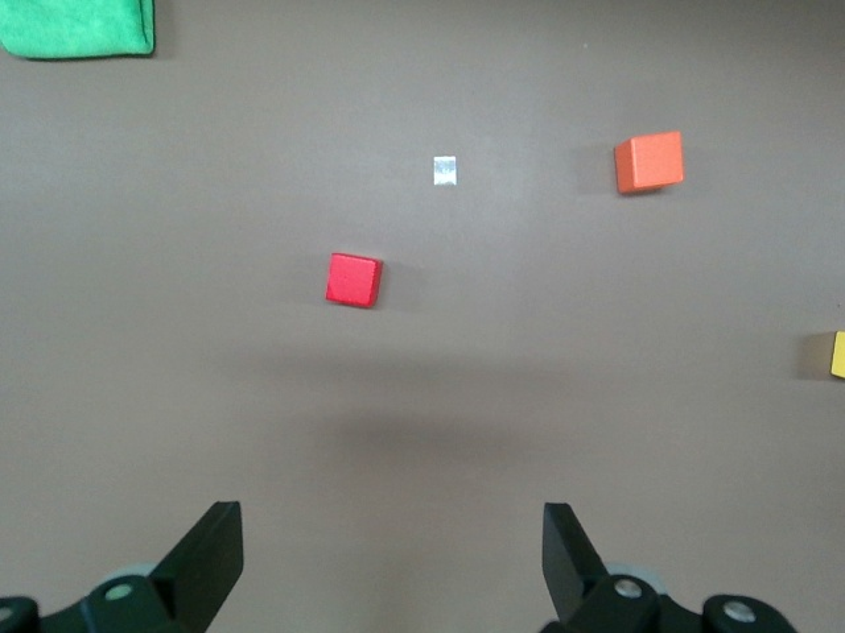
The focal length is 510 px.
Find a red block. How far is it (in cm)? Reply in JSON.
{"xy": [354, 280], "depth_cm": 52.6}
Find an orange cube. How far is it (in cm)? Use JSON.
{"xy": [647, 160], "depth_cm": 50.4}
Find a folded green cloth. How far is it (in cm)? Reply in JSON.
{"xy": [77, 27], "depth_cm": 51.7}
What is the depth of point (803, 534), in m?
0.602
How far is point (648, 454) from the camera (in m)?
0.592
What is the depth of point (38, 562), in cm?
62.5
